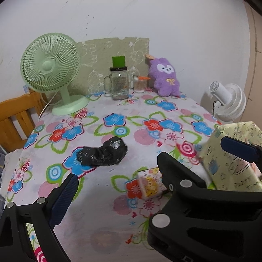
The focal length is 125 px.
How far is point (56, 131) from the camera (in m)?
0.363
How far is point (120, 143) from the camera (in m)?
0.253
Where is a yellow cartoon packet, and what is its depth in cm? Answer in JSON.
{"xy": [150, 182], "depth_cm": 19.5}
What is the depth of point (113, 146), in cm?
24.7
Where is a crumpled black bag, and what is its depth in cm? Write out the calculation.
Pixel: (103, 154)
Endpoints: (79, 162), (127, 146)
Span in pixels = √((127 - 79)² + (162 - 146)²) = 51 px
Physical span ≈ 10.5 cm
Distance from the camera = focal length × physical span / span in pixels = 125 × 10.5 / 51 = 25.7 cm
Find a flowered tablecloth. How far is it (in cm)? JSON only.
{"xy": [115, 121], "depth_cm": 38.1}
